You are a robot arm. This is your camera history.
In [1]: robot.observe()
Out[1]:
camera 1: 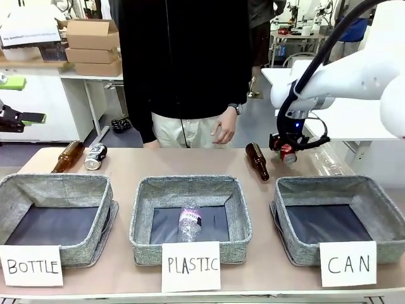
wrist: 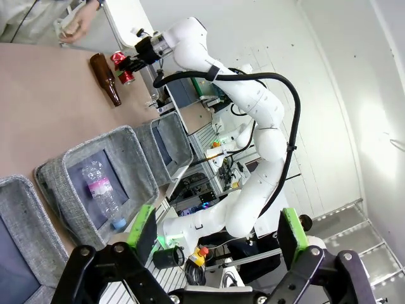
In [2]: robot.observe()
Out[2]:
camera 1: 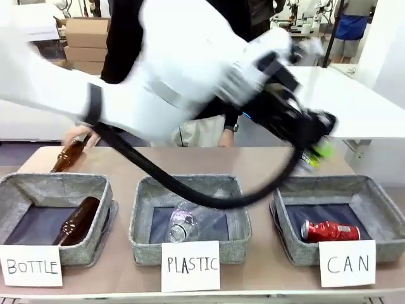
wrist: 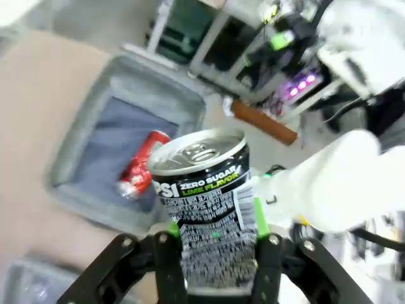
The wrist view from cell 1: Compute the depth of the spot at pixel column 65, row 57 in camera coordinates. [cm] 60.7 centimetres.
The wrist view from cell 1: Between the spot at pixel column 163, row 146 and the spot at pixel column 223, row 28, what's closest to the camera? That's the spot at pixel column 163, row 146.
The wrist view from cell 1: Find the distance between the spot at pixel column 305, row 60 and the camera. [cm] Estimated at 341.3 centimetres.
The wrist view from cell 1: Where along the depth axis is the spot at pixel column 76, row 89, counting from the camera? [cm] Close to 62.3 centimetres.
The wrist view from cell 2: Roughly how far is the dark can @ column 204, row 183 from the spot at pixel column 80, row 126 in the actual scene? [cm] It comes to 39.2 centimetres.
